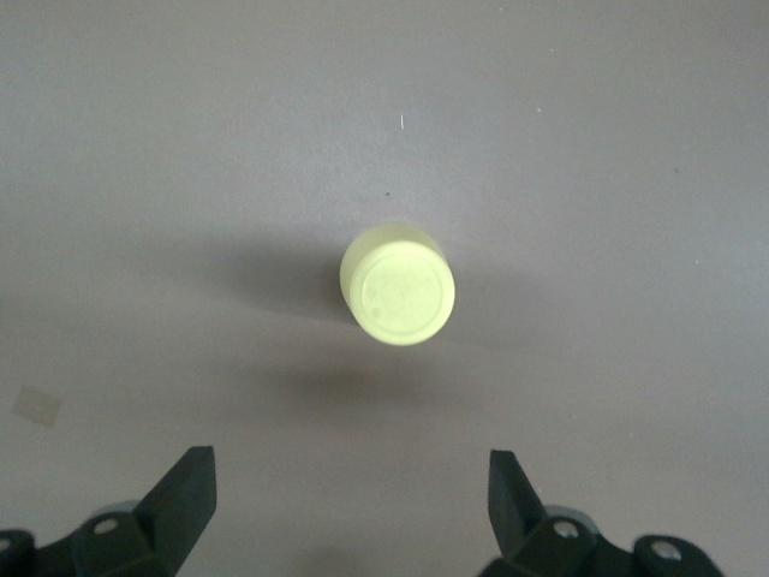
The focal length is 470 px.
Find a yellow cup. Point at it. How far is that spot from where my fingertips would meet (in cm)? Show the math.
Where the fingertips would meet: pixel (356, 459), depth ≈ 16.4 cm
Yellow cup: pixel (399, 284), depth ≈ 24.7 cm
Forward = object depth - fingertip depth = 24.7 - 16.4 = 8.3 cm
Right of the fingertips ≈ 1.7 cm
Down from the fingertips ≈ -6.3 cm
Distance = √(forward² + right² + down²) = √(8.3² + 1.7² + (-6.3)²) = 10.6 cm
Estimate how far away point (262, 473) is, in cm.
34.5
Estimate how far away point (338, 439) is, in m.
0.344
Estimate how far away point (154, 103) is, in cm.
30.5
